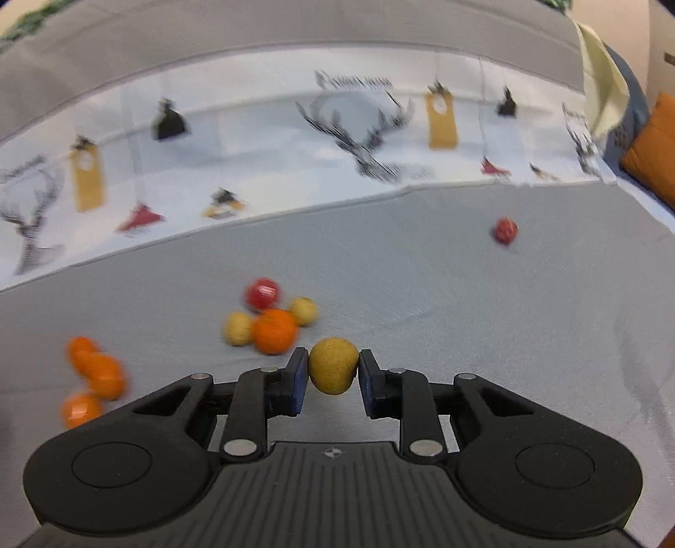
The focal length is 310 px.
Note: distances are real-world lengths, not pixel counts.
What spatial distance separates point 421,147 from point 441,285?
31.7 cm

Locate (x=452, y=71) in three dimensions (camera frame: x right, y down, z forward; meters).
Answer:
(0.210, -0.377, 0.441)

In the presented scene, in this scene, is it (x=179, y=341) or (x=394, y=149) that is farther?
(x=394, y=149)

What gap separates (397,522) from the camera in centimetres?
3.8

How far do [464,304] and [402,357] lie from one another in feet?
0.275

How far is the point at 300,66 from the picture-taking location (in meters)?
0.398

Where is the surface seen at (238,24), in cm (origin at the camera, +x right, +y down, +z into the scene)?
(-14.7, -39.4, 34.3)

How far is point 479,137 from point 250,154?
417mm

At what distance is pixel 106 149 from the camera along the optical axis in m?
0.370

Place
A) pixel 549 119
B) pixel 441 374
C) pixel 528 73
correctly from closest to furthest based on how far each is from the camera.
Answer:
1. pixel 441 374
2. pixel 528 73
3. pixel 549 119

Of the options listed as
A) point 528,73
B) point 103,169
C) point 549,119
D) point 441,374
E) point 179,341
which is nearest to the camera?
point 441,374

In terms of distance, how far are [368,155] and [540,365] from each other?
0.402 metres

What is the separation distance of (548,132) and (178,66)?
739mm

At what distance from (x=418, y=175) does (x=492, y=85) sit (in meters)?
0.279

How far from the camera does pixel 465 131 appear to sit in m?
0.498

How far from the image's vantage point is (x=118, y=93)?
1.100ft

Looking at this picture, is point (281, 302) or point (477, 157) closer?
point (281, 302)

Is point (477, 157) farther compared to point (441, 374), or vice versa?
point (477, 157)

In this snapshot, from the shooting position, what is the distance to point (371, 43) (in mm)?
401

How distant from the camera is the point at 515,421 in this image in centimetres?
6.0

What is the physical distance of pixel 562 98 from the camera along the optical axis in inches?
20.25

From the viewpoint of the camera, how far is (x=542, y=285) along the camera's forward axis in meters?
0.284

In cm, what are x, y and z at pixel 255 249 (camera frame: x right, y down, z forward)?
(-8.8, -3.7, 34.2)
